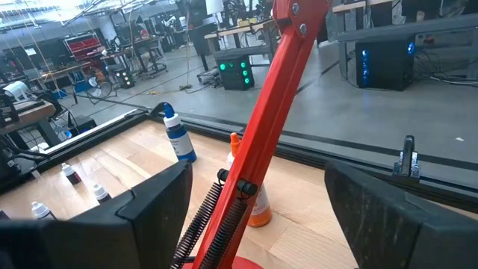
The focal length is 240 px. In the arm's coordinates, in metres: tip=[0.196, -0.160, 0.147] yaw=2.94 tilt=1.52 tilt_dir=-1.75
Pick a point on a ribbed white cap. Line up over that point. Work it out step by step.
Ribbed white cap: pixel (172, 122)
Spot straight below the gripper: below the image
Error right in the image ≈ -0.147 m
Error up in the image ≈ 0.302 m
Image right, in the arm's axes = (cos(yaw), sin(yaw)) = (cos(2.94), sin(2.94)) = (-0.980, 0.200)
Image up, in the arm's axes = (-sin(yaw), cos(yaw)) = (-0.200, -0.980)
Move = error right * image right + error up * image up = -0.147 * (-0.980, 0.200) + 0.302 * (-0.200, -0.980) = (0.084, -0.325) m
Goal = tip + move = (0.196, -0.160) + (0.084, -0.325) = (0.280, -0.485) m
Length of the move = sqrt(0.084^2 + (-0.325)^2) = 0.336 m
Lined up to begin with (within 0.02 m)? 0.336 >= 0.02, so no
